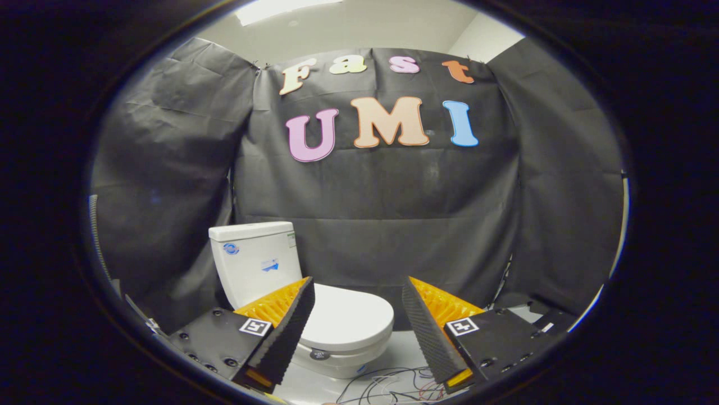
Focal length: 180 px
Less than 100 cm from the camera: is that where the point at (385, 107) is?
Yes
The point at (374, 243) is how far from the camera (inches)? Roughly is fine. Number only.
32
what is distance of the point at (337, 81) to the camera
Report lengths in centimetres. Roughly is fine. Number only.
73
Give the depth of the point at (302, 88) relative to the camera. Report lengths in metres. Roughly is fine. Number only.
0.76
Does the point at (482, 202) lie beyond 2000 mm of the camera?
No
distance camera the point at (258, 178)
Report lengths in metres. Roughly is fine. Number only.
0.84
